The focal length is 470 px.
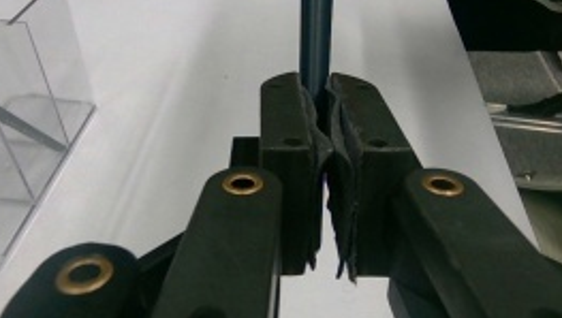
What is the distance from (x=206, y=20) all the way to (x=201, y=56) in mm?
54

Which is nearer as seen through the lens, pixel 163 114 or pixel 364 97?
pixel 364 97

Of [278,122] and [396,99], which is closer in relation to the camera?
[278,122]

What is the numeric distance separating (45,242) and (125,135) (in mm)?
79

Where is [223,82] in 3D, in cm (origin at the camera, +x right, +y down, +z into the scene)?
(-4.0, -5.3, 31.9)

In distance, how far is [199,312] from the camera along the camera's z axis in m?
0.054

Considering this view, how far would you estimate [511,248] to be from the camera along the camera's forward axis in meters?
0.062

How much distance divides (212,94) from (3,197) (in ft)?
0.463

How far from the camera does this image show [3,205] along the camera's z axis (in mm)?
209

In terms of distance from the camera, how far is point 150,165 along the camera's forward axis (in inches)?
10.30

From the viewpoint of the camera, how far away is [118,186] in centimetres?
25.0

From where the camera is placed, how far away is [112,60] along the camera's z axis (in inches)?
13.08

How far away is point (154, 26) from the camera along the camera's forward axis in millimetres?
368

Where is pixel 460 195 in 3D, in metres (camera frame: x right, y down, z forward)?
(0.028, 0.006, 0.074)

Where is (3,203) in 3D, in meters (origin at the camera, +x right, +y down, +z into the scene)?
(-0.125, 0.020, 0.209)

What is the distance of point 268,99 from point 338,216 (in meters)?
0.031

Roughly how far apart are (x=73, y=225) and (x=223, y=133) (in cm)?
9.8

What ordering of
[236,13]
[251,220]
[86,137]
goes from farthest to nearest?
[236,13] → [86,137] → [251,220]

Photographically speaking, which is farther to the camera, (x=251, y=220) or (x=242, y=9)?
(x=242, y=9)

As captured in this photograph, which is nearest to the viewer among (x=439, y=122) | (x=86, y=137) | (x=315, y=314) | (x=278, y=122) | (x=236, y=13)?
(x=278, y=122)

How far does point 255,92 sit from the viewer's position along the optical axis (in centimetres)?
31.2

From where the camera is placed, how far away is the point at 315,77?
0.116 m

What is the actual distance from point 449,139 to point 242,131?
12.8 centimetres
